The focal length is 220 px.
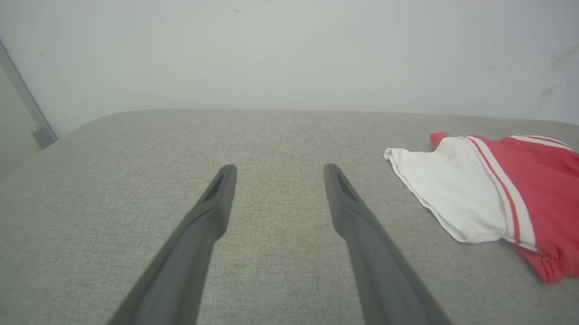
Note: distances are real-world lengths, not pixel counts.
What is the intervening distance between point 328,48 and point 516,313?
21.15 inches

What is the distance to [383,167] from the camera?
10.92 inches

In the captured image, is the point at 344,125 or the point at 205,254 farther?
the point at 344,125

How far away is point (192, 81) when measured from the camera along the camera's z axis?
1.876ft

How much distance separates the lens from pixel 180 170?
0.869ft

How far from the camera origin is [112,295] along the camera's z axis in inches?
6.18

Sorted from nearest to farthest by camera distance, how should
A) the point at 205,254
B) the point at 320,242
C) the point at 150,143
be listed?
the point at 205,254 → the point at 320,242 → the point at 150,143

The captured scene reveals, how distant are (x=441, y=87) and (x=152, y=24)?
73.8 cm

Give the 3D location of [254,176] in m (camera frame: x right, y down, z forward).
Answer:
(-0.039, 0.025, 0.258)

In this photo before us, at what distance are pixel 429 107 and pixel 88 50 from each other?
903 mm

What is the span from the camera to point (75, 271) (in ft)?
0.555

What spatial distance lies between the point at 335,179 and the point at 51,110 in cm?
88.8

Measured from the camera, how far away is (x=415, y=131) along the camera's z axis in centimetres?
36.6

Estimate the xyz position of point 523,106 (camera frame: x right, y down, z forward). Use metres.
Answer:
(0.686, -0.144, 0.610)

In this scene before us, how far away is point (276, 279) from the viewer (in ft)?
0.557

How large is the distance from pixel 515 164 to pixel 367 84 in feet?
1.303

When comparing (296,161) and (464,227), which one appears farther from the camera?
(296,161)

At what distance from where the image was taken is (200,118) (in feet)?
1.313

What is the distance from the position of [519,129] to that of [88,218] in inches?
26.39

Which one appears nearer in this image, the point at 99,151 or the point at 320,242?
the point at 320,242

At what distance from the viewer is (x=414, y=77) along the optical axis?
568mm

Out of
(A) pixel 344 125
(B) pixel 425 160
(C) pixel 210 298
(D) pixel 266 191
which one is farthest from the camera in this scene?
(A) pixel 344 125

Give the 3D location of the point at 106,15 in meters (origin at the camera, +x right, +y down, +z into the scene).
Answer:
(-0.412, -0.321, 0.482)
